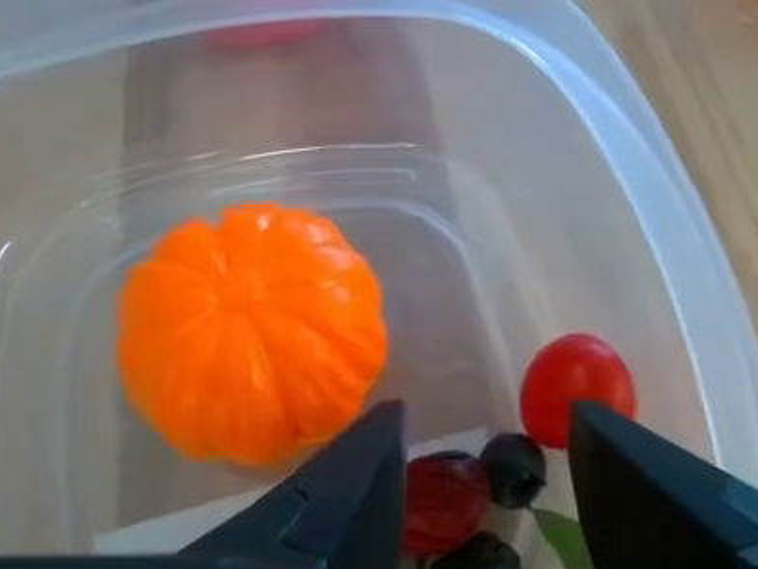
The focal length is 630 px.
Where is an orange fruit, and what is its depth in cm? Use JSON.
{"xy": [251, 330], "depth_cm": 11.4}
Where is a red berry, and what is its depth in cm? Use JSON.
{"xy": [434, 500], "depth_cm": 12.5}
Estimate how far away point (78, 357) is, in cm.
15.0
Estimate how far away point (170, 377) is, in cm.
11.3
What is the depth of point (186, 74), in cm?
18.1
